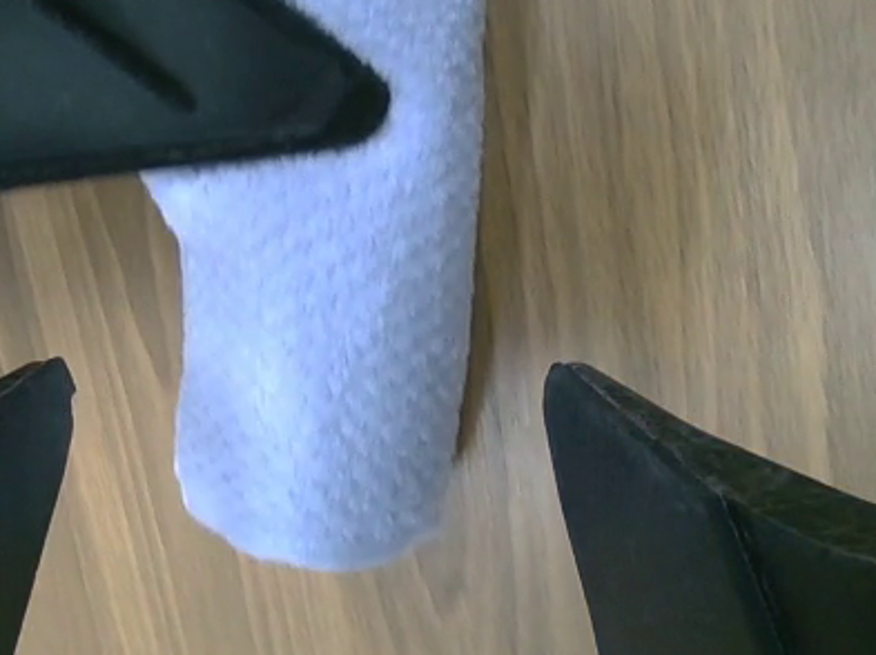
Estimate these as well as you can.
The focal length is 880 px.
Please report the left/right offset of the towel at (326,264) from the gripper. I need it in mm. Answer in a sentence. I'd say 3mm right.
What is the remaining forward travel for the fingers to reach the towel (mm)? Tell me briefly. Still 27mm.
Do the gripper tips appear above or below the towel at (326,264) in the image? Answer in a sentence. The gripper tips appear below the towel at (326,264) in the image.
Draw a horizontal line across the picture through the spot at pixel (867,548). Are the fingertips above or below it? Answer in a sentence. The fingertips appear above the spot at pixel (867,548) in the picture.
